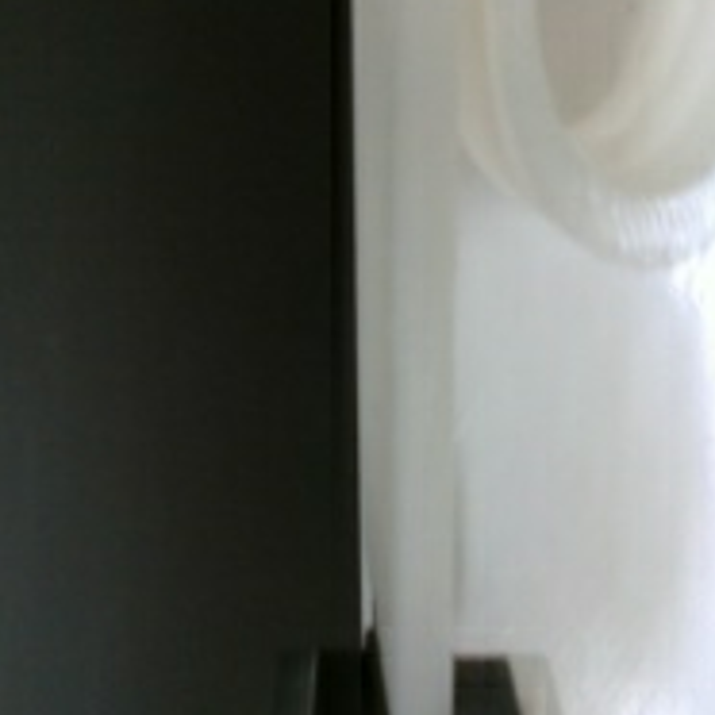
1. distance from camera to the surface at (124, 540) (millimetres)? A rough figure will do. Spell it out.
One hundred forty-two millimetres
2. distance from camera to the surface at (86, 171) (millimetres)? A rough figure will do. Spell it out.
One hundred thirty millimetres
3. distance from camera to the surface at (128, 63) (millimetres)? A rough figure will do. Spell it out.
One hundred twenty-seven millimetres
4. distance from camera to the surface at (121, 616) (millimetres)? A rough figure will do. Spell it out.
One hundred forty-four millimetres
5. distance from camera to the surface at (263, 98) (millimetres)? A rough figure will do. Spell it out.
One hundred twenty-eight millimetres
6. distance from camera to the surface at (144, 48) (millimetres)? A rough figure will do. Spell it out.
One hundred twenty-six millimetres
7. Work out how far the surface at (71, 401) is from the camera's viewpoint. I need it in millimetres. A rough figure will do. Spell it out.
One hundred thirty-seven millimetres
